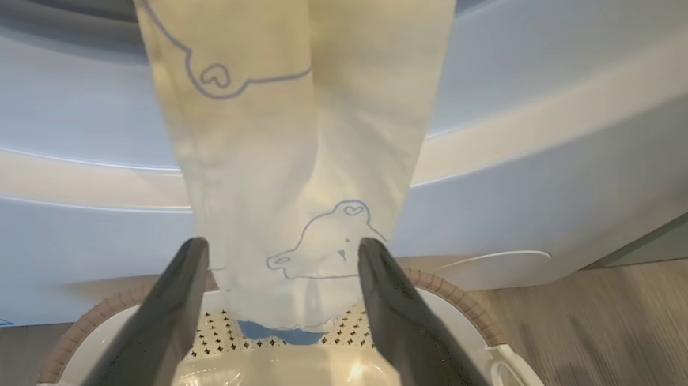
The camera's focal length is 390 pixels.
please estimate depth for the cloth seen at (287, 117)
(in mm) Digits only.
139
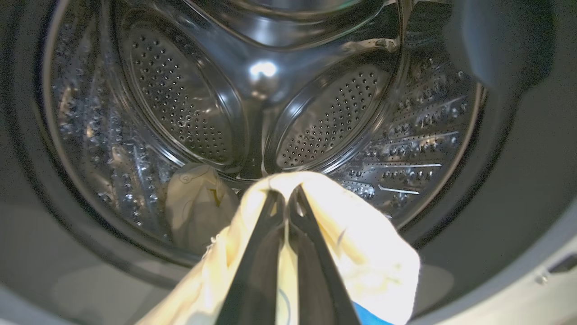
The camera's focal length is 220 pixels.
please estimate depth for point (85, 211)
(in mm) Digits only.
180
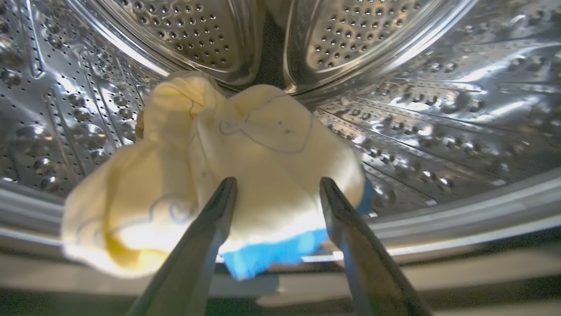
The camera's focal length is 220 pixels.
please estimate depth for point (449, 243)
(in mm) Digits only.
97
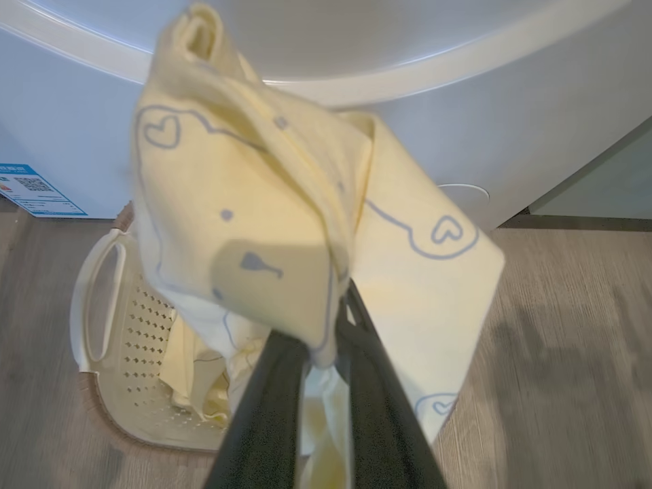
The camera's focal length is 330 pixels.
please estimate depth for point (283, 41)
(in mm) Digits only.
207
